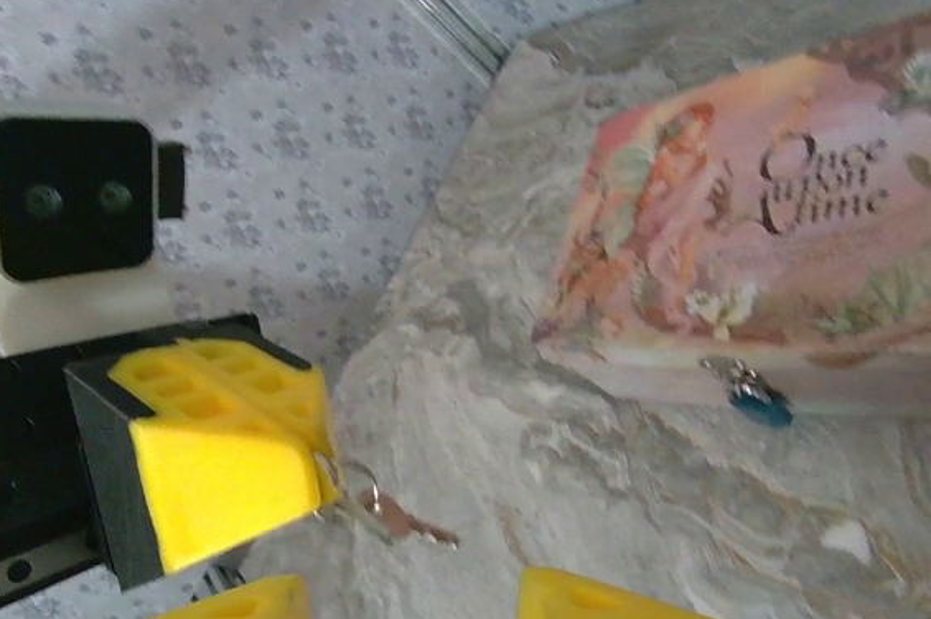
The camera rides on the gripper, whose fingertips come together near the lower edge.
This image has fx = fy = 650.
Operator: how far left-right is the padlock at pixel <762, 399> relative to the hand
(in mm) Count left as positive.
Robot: -180
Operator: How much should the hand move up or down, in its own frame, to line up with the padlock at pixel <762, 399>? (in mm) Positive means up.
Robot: -84
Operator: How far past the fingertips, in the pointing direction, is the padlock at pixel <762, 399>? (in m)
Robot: 0.214
